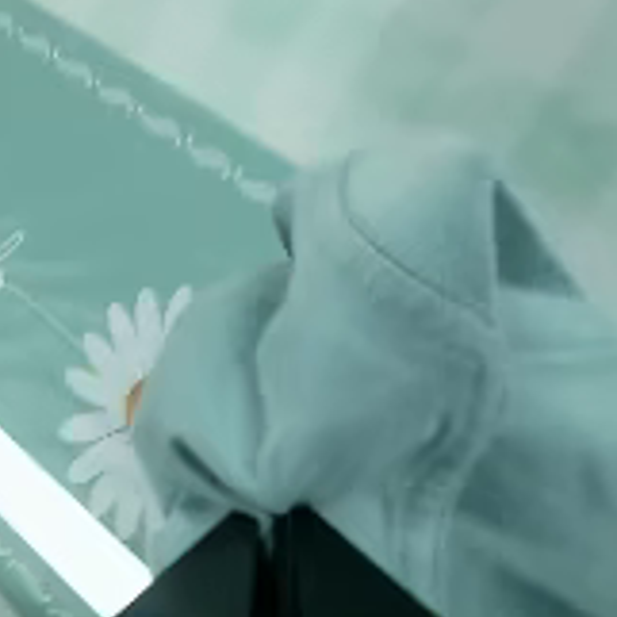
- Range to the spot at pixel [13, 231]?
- Maybe 48.1 centimeters.
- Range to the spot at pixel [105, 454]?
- Maybe 43.0 centimeters.
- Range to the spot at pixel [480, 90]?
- Maybe 36.8 centimeters.
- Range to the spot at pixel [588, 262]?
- Maybe 33.6 centimeters.
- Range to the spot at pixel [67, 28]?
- Maybe 48.2 centimeters.
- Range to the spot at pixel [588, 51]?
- Maybe 35.1 centimeters.
